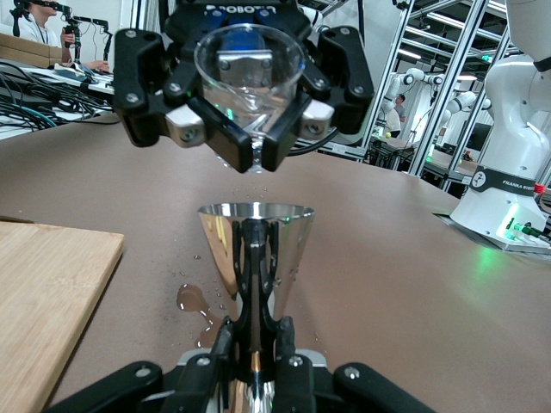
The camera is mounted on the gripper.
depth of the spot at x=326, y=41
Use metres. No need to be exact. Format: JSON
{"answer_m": 0.21}
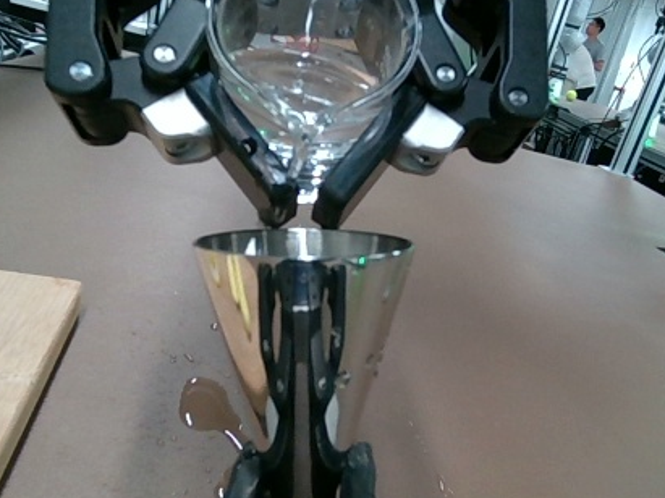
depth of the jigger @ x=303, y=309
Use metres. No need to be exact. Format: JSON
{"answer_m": 0.12}
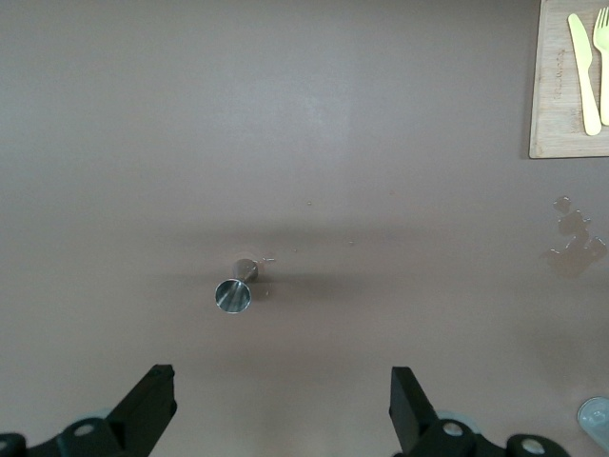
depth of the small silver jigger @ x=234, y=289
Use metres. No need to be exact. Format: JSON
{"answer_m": 0.53}
